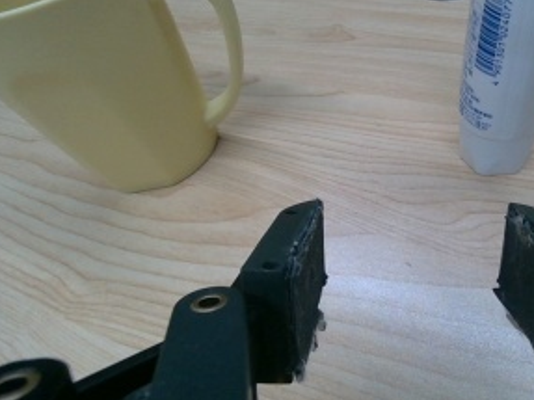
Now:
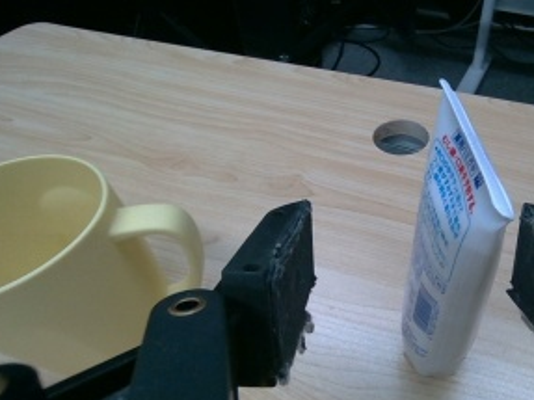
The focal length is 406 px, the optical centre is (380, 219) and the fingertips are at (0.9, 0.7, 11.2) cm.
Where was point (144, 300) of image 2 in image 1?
[185, 110]
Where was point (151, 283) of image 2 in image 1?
[191, 89]
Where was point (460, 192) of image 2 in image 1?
out of view
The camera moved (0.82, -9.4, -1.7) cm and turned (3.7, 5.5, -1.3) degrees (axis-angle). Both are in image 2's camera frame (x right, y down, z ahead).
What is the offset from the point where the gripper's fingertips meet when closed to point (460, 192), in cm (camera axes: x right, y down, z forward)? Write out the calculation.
Match in image 1: out of view, so can't triangulate
Depth by eye: about 12.5 cm
Right of the camera = (x - centre x) * depth / focal length = (460 - 380) * 12.5 / 406 = 2.5 cm
Down from the camera = (y - centre y) * depth / focal length = (192 - 219) * 12.5 / 406 = -0.8 cm
From the fingertips = (right, down, depth) - fingertips = (2.5, -0.8, 12.5) - (0.9, 0.7, 11.2) = (1.6, -1.5, 1.3) cm
Would the fingertips close on that exact spot? no
